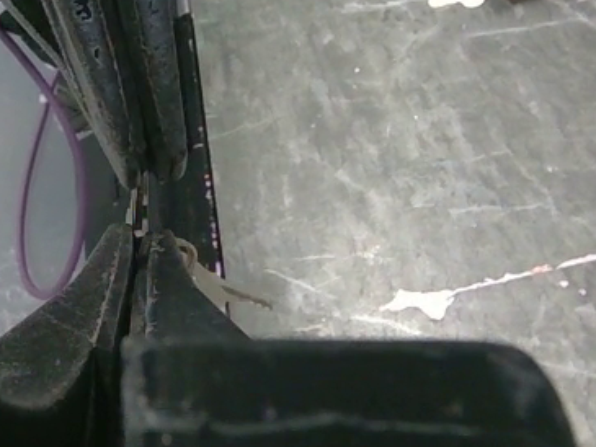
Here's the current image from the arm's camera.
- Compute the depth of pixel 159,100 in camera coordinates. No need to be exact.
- Approx. 11 cm
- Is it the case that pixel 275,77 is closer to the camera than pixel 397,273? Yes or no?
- No
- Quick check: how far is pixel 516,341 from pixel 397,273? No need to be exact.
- Approx. 7 cm
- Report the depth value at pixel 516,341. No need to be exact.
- Approx. 39 cm
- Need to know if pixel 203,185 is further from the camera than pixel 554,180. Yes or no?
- Yes
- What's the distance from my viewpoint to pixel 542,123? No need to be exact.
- Approx. 40 cm
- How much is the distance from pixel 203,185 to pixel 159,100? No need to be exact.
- Approx. 39 cm
